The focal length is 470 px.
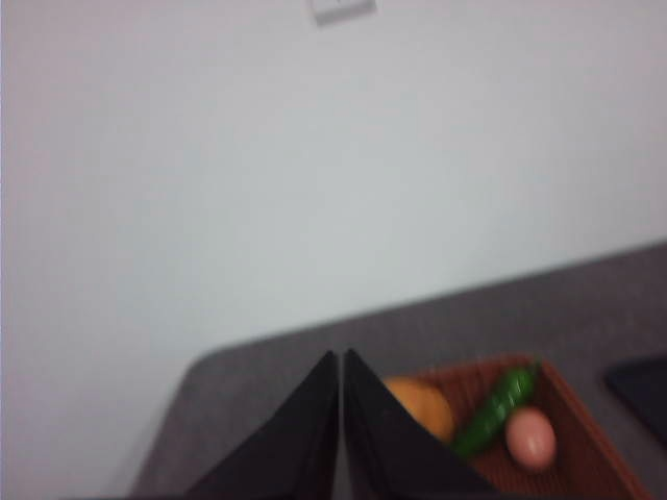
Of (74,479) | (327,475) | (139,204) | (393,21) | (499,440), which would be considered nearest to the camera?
(327,475)

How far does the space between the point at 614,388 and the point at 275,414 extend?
52.7cm

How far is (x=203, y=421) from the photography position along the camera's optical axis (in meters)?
0.64

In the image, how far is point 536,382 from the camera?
18.40 inches

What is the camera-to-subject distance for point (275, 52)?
66.7 centimetres

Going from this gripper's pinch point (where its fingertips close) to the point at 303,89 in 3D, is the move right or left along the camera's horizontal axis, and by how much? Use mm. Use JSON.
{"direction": "left", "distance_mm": 55}

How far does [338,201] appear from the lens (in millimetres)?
732

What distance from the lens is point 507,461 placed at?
17.37 inches

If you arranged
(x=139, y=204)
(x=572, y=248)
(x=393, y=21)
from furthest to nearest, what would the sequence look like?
(x=572, y=248) > (x=139, y=204) > (x=393, y=21)

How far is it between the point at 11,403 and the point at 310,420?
3.051 ft

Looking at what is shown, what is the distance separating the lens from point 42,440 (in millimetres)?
827

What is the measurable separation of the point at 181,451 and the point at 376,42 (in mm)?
602

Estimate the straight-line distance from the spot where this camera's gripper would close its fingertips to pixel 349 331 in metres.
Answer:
0.64

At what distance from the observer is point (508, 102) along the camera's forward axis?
27.65 inches

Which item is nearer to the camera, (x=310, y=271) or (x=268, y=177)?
(x=268, y=177)

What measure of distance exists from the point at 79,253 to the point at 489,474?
25.41 inches

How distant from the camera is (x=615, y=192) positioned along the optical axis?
0.75 meters

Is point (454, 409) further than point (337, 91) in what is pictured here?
No

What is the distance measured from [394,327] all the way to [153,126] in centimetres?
46.5

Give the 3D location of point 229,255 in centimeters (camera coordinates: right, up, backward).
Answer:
(-17.6, -0.8, -74.8)

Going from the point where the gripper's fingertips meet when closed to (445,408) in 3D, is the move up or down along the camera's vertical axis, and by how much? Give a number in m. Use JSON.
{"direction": "down", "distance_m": 0.122}

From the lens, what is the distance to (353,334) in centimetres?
74.4

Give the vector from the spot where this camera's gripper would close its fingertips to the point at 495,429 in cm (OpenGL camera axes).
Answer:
(14.4, -14.0, -32.5)

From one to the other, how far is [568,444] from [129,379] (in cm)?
68.1

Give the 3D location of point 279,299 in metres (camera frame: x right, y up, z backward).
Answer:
(-0.101, -0.081, -0.777)

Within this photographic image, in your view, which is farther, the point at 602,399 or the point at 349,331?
the point at 349,331

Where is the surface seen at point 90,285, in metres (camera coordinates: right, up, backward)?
(-0.395, -0.056, -0.748)
